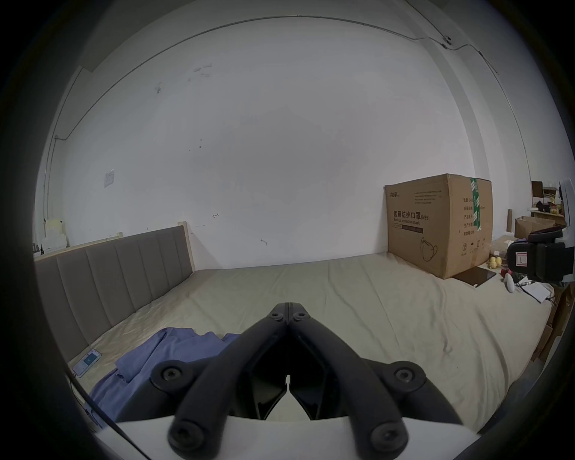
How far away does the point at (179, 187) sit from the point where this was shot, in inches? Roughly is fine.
43
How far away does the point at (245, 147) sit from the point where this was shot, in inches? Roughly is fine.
42
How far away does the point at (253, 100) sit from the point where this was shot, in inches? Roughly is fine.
40
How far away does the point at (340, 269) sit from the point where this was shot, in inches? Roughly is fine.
36
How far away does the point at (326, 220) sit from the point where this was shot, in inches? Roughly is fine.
45
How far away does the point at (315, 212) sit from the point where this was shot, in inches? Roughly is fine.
44
